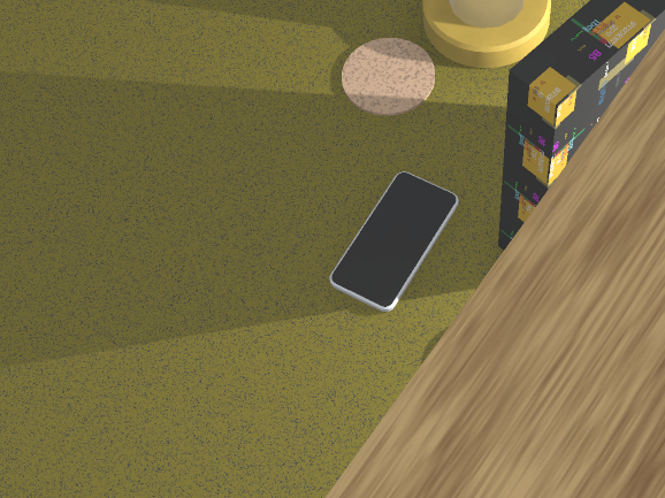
Q1. How far into the scene is the point at (443, 61), counting from the camera? Roughly is fine.
A1. The point at (443, 61) lies at roughly 1.4 m from the camera.

Q2. Tell me how far it is between the coaster at (388, 76) and the phone at (394, 242). Roughly is fine.
A2. The actual distance between the coaster at (388, 76) and the phone at (394, 242) is close to 0.2 m.

Q3. Depth of the point at (371, 270) from the viewer? Roughly is fine.
A3. From the lens, the point at (371, 270) is about 1.2 m away.

Q4. How far away from the viewer does the phone at (394, 242) sit? Roughly is fine.
A4. From the lens, the phone at (394, 242) is about 1.3 m away.

